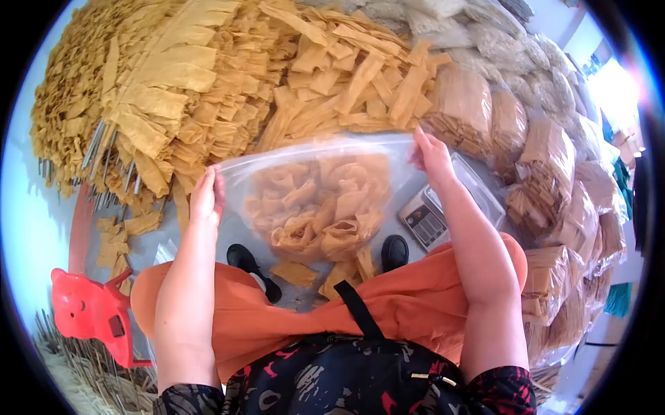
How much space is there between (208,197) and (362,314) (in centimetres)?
35.8

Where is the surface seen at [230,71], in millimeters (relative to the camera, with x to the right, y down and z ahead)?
(-312, -438, 550)

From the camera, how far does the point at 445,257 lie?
1.172 ft

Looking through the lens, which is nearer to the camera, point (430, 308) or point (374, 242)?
point (430, 308)

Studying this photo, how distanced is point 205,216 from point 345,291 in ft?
1.018

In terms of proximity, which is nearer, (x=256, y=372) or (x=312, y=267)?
(x=256, y=372)

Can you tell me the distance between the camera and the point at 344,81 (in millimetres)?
814

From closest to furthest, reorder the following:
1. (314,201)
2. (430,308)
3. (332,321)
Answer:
(430,308)
(332,321)
(314,201)

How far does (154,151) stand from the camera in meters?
0.457

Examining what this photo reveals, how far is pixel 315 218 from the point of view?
15.86 inches

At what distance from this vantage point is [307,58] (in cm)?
73.8

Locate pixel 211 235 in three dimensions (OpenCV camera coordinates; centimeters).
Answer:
(-19.6, 5.5, 32.4)

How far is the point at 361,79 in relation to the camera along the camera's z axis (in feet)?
2.490

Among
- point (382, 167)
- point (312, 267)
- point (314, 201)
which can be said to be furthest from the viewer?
point (312, 267)

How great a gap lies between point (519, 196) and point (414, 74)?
0.714 meters

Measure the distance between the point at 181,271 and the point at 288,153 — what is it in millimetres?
287

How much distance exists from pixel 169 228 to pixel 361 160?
84.0cm

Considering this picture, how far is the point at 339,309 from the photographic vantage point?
375 millimetres

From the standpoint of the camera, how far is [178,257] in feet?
0.907

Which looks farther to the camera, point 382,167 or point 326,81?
point 326,81

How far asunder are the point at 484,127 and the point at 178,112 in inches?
42.58

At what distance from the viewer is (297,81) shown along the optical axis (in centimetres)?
78.8

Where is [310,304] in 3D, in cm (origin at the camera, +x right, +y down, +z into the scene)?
(-5.2, 34.3, 66.9)
